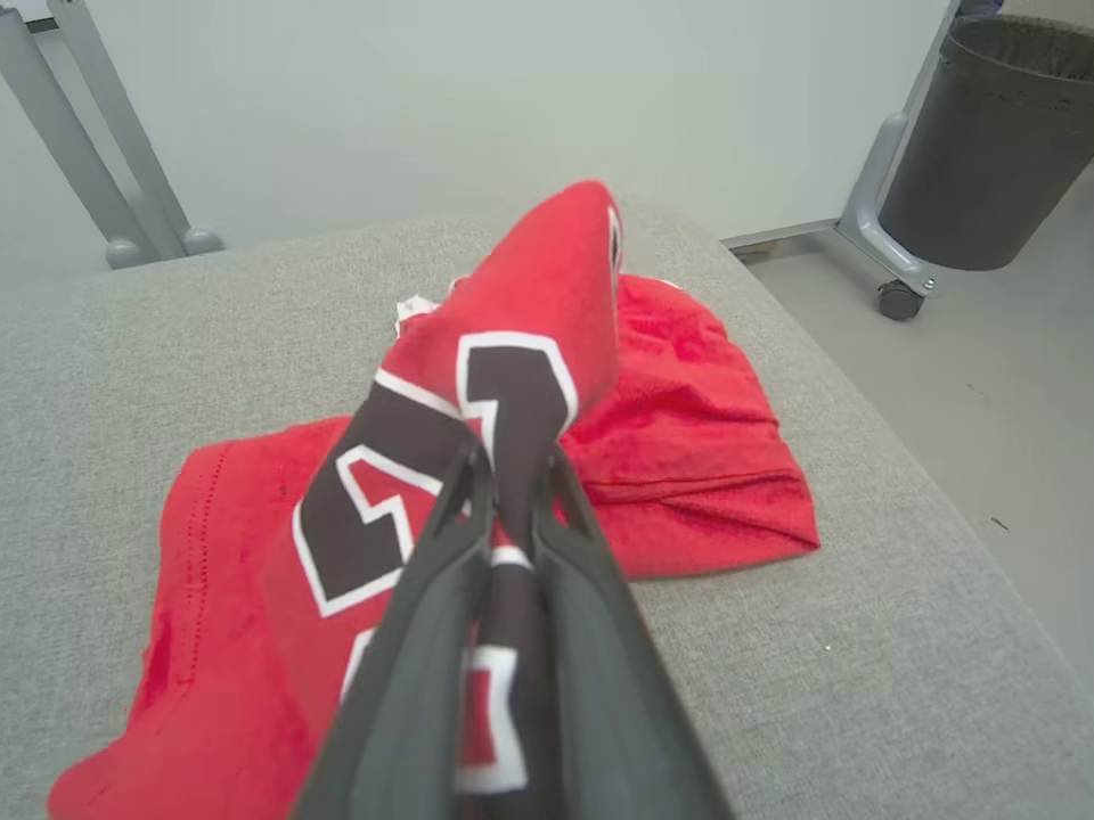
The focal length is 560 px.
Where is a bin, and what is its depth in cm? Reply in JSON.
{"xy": [1026, 137], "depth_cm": 72.6}
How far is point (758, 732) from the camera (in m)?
0.182
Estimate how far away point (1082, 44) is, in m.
0.754
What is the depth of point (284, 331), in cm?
31.0
